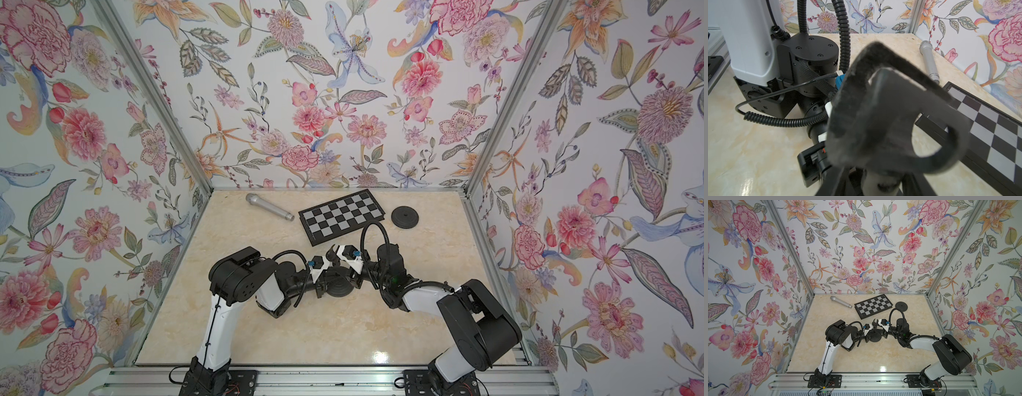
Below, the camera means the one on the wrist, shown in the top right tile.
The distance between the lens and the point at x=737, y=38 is 15 cm.
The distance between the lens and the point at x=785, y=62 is 17 cm.
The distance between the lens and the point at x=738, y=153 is 24 cm.
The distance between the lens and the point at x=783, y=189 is 22 cm.
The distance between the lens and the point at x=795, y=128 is 27 cm.
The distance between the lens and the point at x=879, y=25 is 64 cm.
